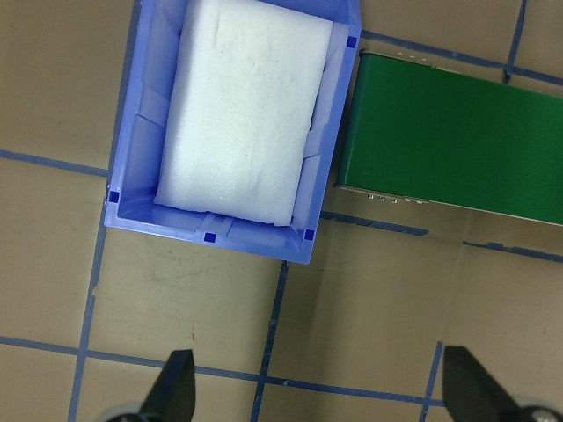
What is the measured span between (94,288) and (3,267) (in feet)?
0.378

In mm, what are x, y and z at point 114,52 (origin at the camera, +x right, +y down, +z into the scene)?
(-207, -197, 499)

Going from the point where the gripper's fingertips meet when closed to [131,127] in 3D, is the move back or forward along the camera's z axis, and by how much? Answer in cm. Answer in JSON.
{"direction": "forward", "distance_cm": 21.9}

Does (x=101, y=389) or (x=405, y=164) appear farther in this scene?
(x=101, y=389)

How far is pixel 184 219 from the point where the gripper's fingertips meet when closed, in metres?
0.317

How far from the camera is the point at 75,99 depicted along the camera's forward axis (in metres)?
0.501

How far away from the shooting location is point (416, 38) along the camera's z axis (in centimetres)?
52.9

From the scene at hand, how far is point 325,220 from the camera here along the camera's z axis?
1.784 ft

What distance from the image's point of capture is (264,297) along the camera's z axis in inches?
21.57

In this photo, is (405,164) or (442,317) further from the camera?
(442,317)

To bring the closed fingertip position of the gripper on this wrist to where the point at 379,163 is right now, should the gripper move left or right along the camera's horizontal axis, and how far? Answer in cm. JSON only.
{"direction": "right", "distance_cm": 9.8}

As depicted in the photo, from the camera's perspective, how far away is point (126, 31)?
1.632 ft

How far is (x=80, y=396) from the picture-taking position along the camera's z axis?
0.541 m

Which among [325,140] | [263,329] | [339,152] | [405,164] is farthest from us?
[263,329]

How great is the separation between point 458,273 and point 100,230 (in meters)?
0.484

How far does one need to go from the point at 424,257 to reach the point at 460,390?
452mm

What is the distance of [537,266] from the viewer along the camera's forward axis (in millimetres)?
579

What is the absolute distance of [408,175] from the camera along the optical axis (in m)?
0.473

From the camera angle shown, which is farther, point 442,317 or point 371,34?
point 442,317

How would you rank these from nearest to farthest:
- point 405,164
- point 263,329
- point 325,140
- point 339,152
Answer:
1. point 325,140
2. point 405,164
3. point 339,152
4. point 263,329

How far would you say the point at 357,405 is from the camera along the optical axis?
577 mm

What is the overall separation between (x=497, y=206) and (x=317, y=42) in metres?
0.292

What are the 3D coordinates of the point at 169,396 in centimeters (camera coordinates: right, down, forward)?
(-3.3, 5.3, 11.7)

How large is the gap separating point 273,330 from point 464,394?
44.3 cm

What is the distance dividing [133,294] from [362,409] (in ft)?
1.170

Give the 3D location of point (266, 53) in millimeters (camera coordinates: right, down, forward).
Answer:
(-21, -190, 485)

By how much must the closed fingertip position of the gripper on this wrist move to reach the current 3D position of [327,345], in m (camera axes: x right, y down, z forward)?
(0.048, 0.127, 0.403)
